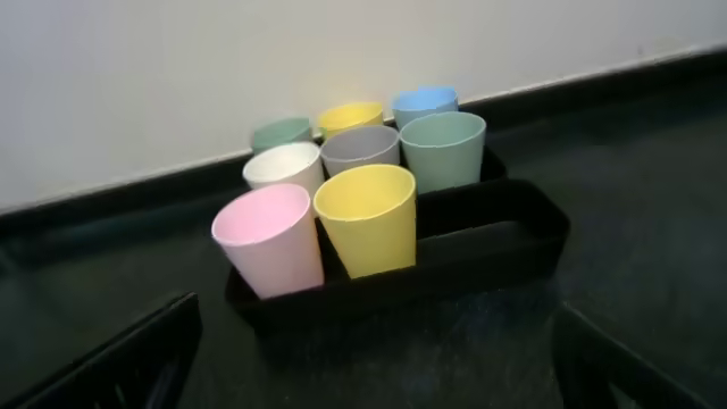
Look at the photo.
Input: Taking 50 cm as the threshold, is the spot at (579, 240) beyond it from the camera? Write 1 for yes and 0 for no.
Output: 0
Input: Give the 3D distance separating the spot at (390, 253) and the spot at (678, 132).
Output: roughly 38.7 cm
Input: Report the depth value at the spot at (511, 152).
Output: roughly 44.4 cm
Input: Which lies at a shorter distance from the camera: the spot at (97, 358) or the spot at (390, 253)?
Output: the spot at (97, 358)
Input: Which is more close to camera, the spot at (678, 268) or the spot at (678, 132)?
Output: the spot at (678, 268)
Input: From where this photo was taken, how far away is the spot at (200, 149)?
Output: roughly 48.5 cm
